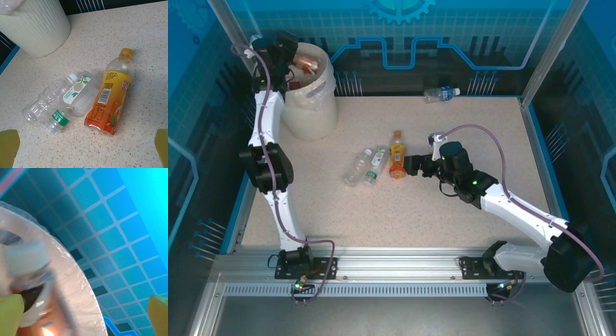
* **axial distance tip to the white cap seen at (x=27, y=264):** 0.090 meters
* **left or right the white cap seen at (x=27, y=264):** Left
